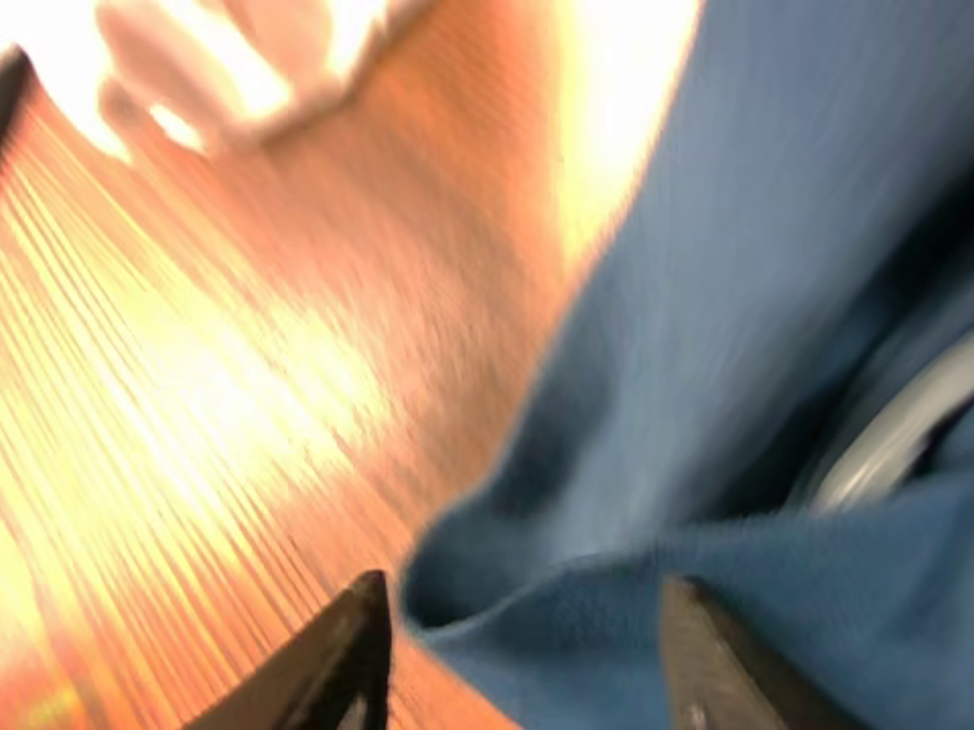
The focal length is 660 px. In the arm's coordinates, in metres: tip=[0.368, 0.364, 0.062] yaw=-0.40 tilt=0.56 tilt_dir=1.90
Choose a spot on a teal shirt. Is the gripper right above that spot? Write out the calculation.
Teal shirt: pixel (873, 305)
Spot straight below the gripper: (643, 509)
Gap right in the image ≈ 0.046 m
Gap up in the image ≈ 0.047 m
Image right, in the arm's axes = (cos(yaw), sin(yaw)) = (cos(-0.40), sin(-0.40)) = (0.921, -0.389)
Image up, in the arm's axes = (-sin(yaw), cos(yaw)) = (0.389, 0.921)
Move = gap right × image right + gap up × image up = 0.046 × (0.921, -0.389) + 0.047 × (0.389, 0.921) = (0.061, 0.025) m
New position = tip + move = (0.368, 0.364) + (0.061, 0.025) = (0.429, 0.389) m
Distance to move = √(0.061² + 0.025²) = 0.066 m
Lined up (within 0.02 m)? 0.066 ≥ 0.02, so no
